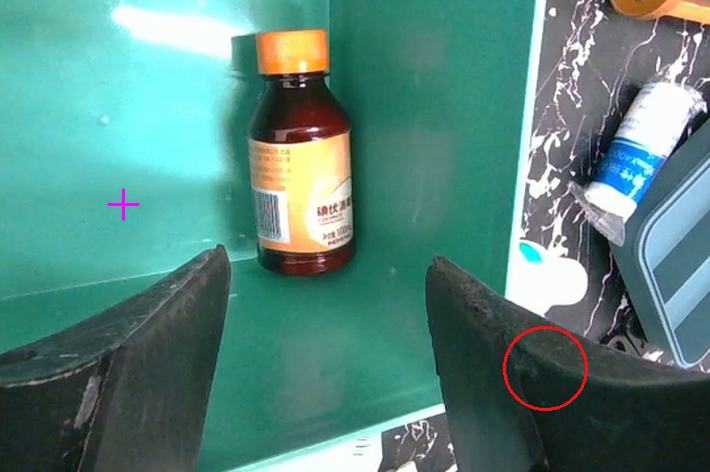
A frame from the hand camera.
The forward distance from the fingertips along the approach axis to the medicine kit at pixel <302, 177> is 55 mm.
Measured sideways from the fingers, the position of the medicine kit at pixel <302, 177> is 9 mm to the left.
